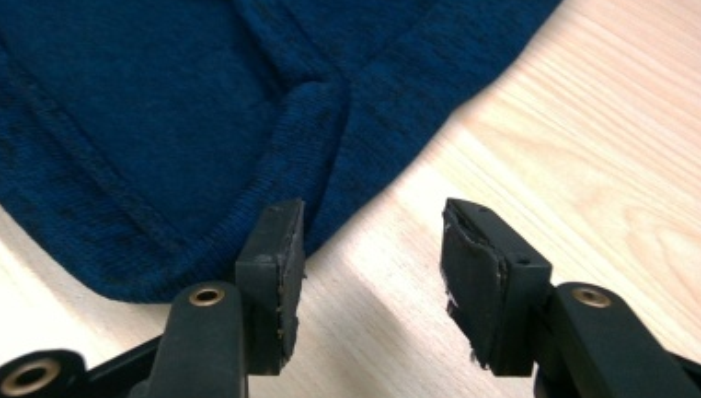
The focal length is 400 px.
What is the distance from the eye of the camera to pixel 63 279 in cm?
11.6

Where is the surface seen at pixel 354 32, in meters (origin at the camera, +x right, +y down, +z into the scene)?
(0.001, -0.074, 0.177)

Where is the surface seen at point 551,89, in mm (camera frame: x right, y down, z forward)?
(97, -53, 197)

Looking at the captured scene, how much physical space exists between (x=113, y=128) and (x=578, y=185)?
18.3cm

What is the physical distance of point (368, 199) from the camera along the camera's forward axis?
5.72 inches

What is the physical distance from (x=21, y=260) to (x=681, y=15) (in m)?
0.360

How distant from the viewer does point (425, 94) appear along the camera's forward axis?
0.167m

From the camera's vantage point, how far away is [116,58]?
0.515 feet

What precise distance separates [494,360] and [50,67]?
0.591 ft

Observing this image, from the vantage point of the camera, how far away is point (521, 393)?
122 mm

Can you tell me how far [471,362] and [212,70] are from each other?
14.4cm

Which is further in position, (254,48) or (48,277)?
(254,48)

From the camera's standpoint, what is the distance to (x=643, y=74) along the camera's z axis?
0.216 m

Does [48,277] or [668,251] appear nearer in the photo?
[48,277]

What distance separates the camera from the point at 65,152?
0.117 metres

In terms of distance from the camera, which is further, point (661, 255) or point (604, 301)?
point (661, 255)

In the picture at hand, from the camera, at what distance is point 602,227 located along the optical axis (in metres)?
0.160

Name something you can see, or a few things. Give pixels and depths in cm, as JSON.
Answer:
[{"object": "hem", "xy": [298, 157], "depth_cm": 13.3}]
